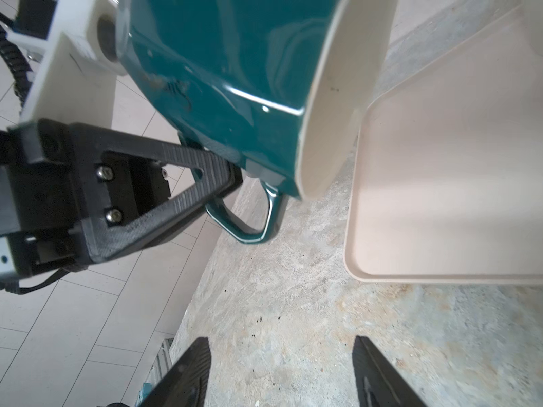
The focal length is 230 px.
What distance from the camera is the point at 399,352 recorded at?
19.4cm

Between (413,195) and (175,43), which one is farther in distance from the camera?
(413,195)

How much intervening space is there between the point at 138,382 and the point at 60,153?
0.805 metres

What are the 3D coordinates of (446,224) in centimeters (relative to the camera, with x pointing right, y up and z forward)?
(16.9, -1.9, 21.0)

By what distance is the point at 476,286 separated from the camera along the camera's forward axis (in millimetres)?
173

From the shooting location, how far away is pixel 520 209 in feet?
0.562

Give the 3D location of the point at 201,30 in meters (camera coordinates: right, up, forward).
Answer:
(-0.020, 0.047, 0.070)

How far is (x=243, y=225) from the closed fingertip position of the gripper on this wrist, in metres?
0.054

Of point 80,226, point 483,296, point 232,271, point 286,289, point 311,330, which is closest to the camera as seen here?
point 80,226

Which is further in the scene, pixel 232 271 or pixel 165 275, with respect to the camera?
pixel 165 275

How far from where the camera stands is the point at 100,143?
0.410 ft

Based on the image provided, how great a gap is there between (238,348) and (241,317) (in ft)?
0.161

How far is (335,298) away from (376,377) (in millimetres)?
222

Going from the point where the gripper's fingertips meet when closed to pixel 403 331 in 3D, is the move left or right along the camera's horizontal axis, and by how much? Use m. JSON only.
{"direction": "right", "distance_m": 0.117}

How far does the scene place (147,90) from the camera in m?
0.094

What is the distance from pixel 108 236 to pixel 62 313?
2.259ft

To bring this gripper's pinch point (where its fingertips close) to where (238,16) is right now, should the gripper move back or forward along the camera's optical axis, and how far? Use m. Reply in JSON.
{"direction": "back", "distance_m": 0.026}

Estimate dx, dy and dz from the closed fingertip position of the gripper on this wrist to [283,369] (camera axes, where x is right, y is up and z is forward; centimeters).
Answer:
(1.1, -15.0, 19.9)

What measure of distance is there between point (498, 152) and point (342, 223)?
17.7 centimetres

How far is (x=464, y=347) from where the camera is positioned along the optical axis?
0.533 ft

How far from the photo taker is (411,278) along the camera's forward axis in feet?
0.699

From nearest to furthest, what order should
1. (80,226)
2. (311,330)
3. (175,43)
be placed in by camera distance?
(175,43), (80,226), (311,330)

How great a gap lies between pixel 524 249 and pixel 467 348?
8.1 centimetres

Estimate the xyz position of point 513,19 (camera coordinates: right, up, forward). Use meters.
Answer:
(0.266, 0.187, 0.249)

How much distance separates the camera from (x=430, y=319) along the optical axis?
0.615 ft

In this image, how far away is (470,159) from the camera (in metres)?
0.220
